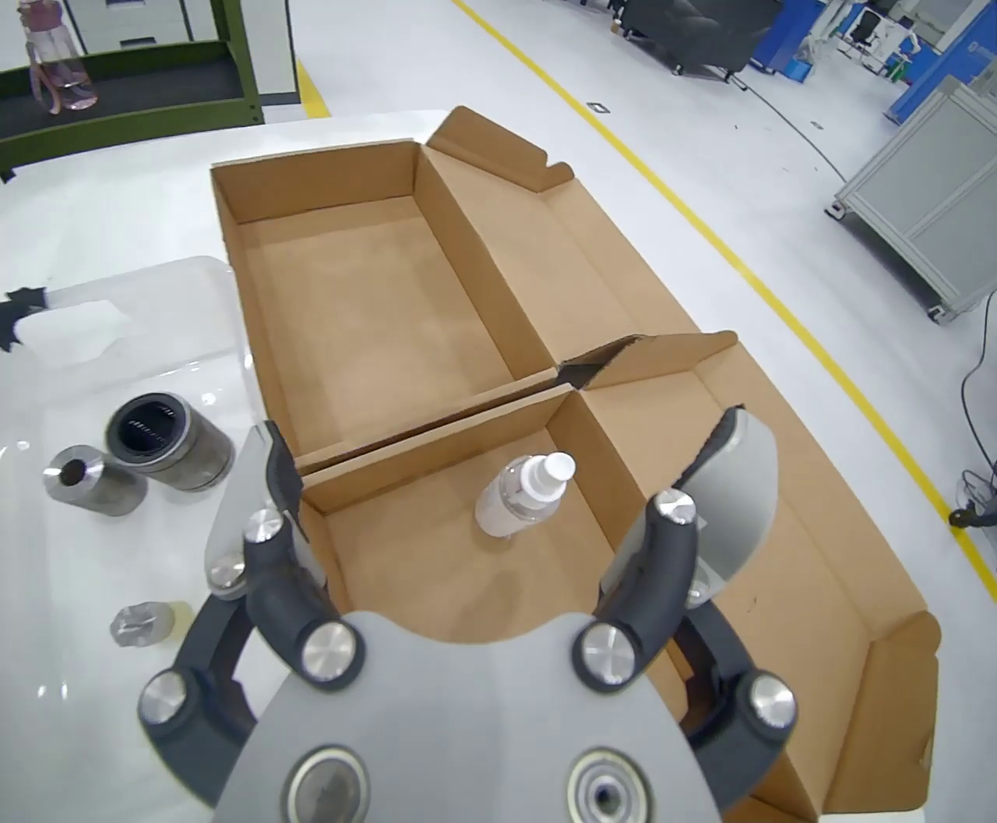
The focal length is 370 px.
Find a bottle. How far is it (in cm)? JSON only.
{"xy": [524, 496], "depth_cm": 20.7}
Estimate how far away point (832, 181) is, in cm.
261.5
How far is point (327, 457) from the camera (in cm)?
24.0
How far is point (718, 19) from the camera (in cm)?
255.9
